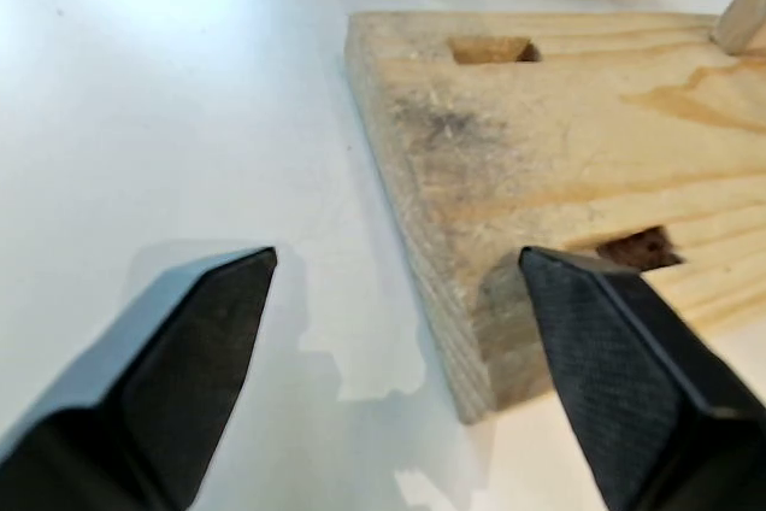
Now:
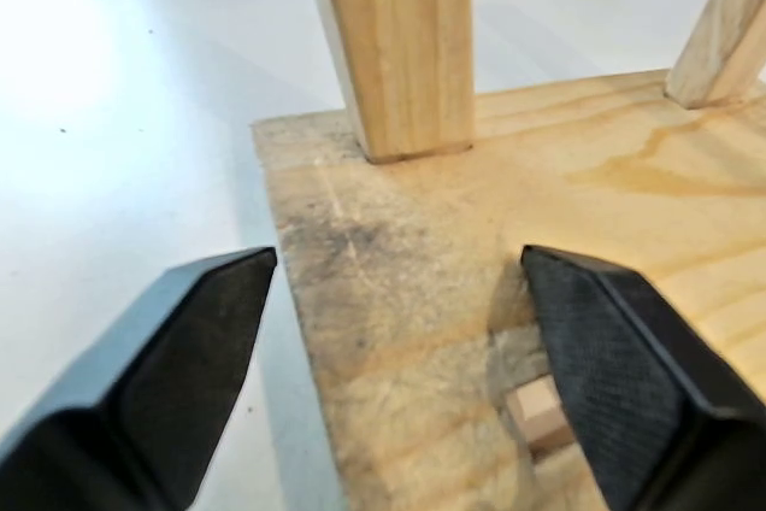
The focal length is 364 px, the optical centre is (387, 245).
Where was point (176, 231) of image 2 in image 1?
[288, 54]
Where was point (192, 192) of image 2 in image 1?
[302, 31]
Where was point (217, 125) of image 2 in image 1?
out of view
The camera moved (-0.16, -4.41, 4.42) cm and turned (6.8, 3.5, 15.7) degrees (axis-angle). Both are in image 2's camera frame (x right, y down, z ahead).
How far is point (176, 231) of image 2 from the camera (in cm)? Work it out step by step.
In image 1: (288, 54)
Lens distortion: small
With the camera's turn undone = (288, 54) rotated by (-6.8, -3.5, -15.7) degrees = (228, 137)
Parallax in y = 137 - 231 = -94 px
Pixels from centre = 137 - 245 = -108 px
Depth = (focal length * move down - pixels from centre * move ahead) / parallax = (364 * (-4.41) - (-108) * 4.42) / (-94) = (-1605.24 - (-477.36)) / (-94) = -1127.88 / (-94) = 12.0 cm
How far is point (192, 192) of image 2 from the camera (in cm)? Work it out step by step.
In image 1: (302, 31)
Lens distortion: small
With the camera's turn undone = (302, 31) rotated by (-6.8, -3.5, -15.7) degrees = (236, 114)
Parallax in y = 114 - 192 = -78 px
Pixels from centre = 114 - 245 = -131 px
Depth = (focal length * move down - pixels from centre * move ahead) / parallax = (364 * (-4.41) - (-131) * 4.42) / (-78) = (-1605.24 - (-579.02)) / (-78) = -1026.22 / (-78) = 13.2 cm
